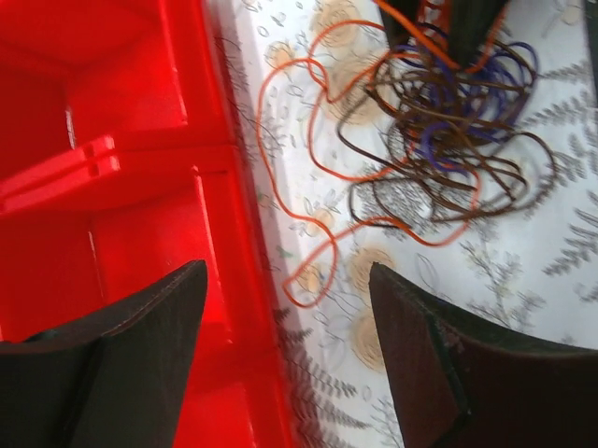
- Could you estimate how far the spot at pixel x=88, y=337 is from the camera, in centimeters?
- Approximately 7.1 centimeters.
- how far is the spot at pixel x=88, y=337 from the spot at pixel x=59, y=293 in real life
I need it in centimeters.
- Around 23.6 centimeters.
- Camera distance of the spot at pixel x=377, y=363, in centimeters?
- I'd estimate 21.8 centimeters.
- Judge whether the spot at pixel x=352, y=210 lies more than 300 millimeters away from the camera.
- nope
